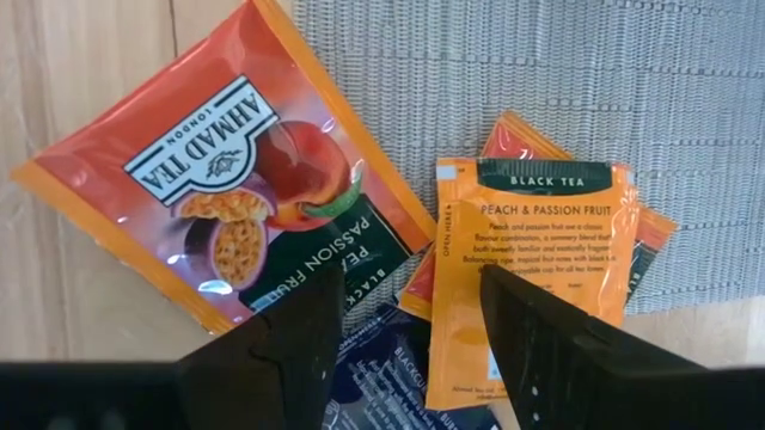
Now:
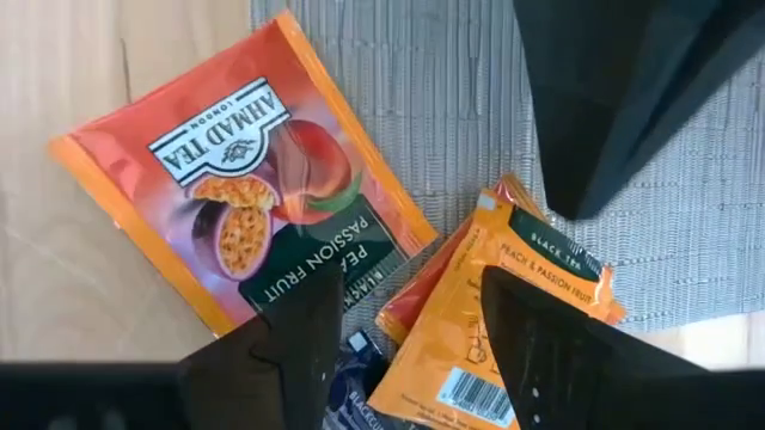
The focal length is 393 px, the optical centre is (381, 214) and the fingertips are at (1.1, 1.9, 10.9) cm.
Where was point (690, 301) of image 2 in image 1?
[760, 272]
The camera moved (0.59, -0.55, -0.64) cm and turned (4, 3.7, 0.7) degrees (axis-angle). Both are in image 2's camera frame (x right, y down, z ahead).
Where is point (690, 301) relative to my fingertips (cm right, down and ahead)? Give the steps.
In image 1: (760, 272)
Lens distortion: small
With the camera's turn undone = (760, 272) rotated by (-4, -3.7, -0.7) degrees = (719, 292)
Disparity in x = 719 - 690 = 29 px
Pixels from centre = 719 - 381 = 338 px
Depth = (focal length * move right - pixels from centre * move ahead) / disparity = (393 * 0.59 - 338 * (-0.64)) / 29 = (231.87 - (-216.32)) / 29 = 448.19 / 29 = 15.5 cm
Right of the camera ~ 12.4 cm
Down from the camera ~ 3.5 cm
From the fingertips = (right, down, depth) - fingertips = (12.4, 3.5, 15.5) - (1.1, 1.9, 10.9) = (11.3, 1.6, 4.6) cm
Between the fingers? no
